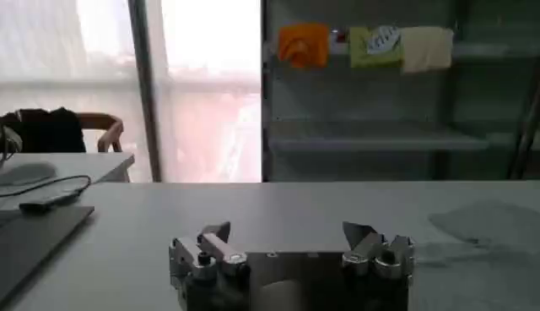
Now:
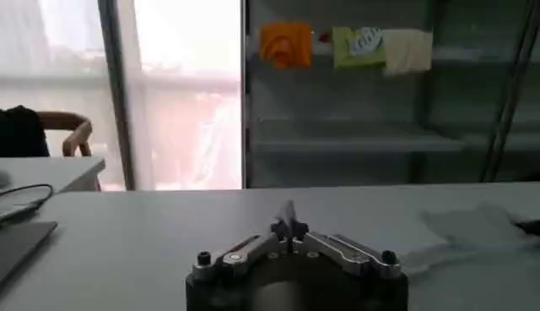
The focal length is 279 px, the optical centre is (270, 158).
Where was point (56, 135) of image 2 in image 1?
[92, 134]
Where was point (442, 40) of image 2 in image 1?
[466, 36]
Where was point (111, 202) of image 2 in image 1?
[140, 192]
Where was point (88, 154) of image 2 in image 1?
[119, 150]
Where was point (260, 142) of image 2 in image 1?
[278, 141]
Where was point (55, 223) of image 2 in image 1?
[92, 208]
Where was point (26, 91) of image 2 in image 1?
[65, 94]
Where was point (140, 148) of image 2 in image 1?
[166, 146]
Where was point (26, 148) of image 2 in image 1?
[66, 145]
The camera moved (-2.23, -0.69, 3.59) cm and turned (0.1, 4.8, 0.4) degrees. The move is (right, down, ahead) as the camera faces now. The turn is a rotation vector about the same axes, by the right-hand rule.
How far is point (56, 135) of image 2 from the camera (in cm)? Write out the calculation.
Same point in image 1: (92, 134)
Lens distortion: small
Corrected for the turn = (92, 134) rotated by (-0.1, -4.8, -0.4) degrees = (57, 134)
Shift in x = 57 - 56 = 1 px, too small to triangulate
Depth by eye ~ 153.0 cm
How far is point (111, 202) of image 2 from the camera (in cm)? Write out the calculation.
Same point in image 1: (140, 192)
Lens distortion: small
Corrected for the turn = (140, 192) rotated by (-0.1, -4.8, -0.4) degrees = (111, 195)
Shift in y = 195 - 202 = -7 px, too small to triangulate
Depth by eye ~ 47.3 cm
